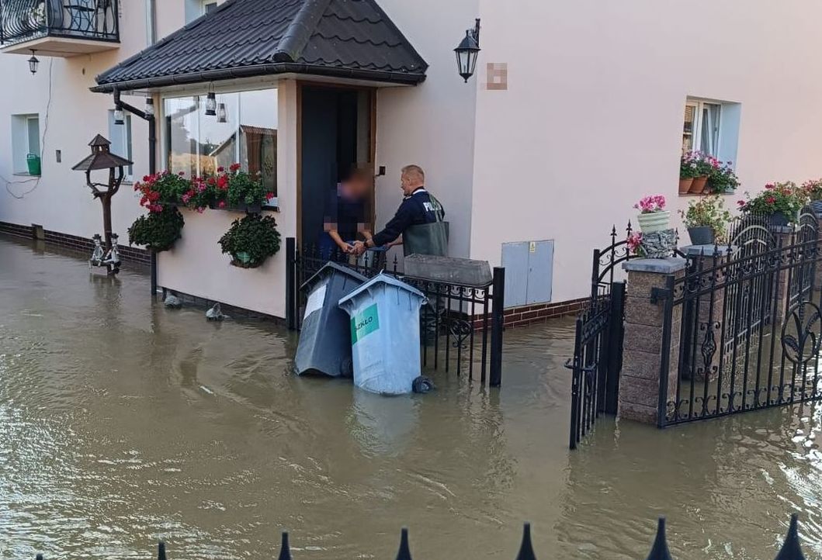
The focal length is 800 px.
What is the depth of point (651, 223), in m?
6.039
